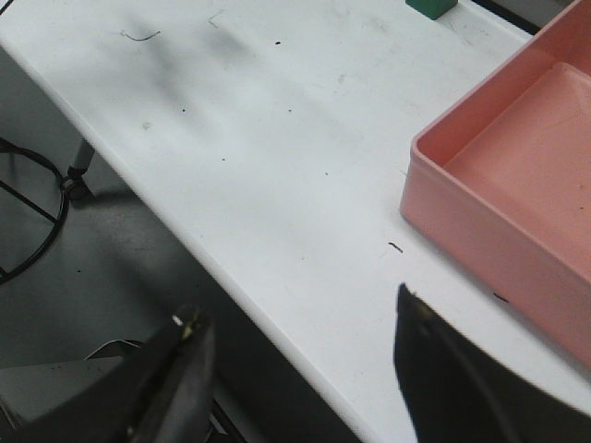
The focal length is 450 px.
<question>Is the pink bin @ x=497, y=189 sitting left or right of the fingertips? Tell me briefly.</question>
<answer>Hmm, right.</answer>
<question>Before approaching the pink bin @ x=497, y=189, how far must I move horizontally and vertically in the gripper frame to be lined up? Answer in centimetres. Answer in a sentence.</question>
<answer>The gripper should go 19 cm right and 7 cm down.</answer>
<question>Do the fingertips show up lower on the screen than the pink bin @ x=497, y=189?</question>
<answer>Yes.</answer>
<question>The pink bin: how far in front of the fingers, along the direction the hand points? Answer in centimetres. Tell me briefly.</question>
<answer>Approximately 33 cm.</answer>
